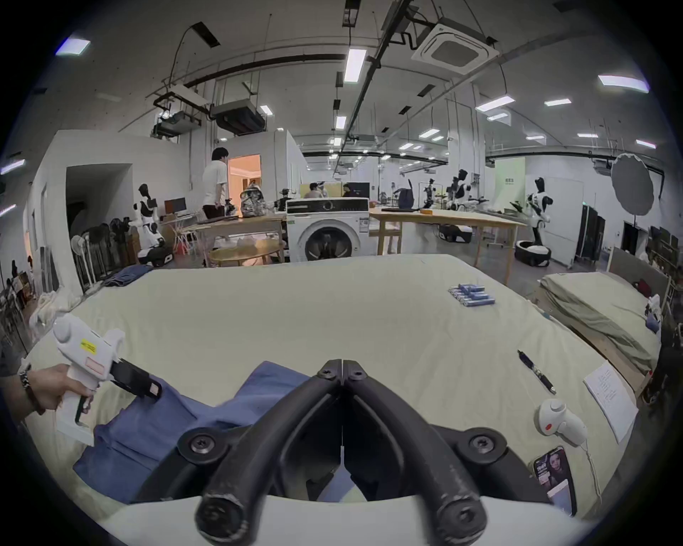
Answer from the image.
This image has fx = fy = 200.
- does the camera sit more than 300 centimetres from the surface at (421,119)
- Yes.
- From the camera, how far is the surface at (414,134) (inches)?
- Approximately 266.1 inches.
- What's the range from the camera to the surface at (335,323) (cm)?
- Approximately 49.6 centimetres.
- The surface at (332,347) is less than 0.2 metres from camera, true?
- No.
